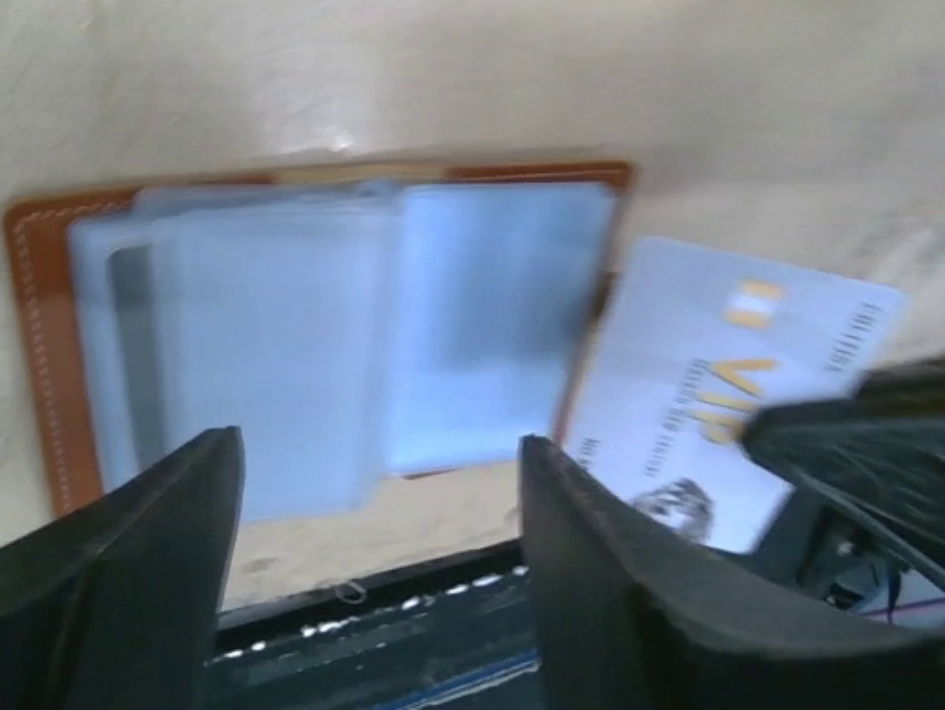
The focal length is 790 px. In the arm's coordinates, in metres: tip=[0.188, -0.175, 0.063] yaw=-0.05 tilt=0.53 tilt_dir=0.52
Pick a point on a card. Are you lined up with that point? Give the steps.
Card: at (737, 334)
Spot straight below the gripper: (285, 310)
Gap right in the picture: about 0.081 m
Gap up in the picture: about 0.007 m (measured parallel to the ground, though from here the point appears below the landing spot)
Picture right, in the arm's axes = (cos(yaw), sin(yaw)) = (cos(-0.05), sin(-0.05)) = (0.999, -0.050)
Picture up, in the arm's axes = (-sin(yaw), cos(yaw)) = (0.050, 0.999)
Move = gap right * picture right + gap up * picture up = 0.081 * (0.999, -0.050) + 0.007 * (0.050, 0.999) = (0.081, 0.003) m
Goal = tip + move = (0.188, -0.175) + (0.081, 0.003) = (0.269, -0.172) m
Length of the move = sqrt(0.081^2 + 0.003^2) = 0.081 m
Lined up (within 0.02 m)? 0.081 >= 0.02, so no
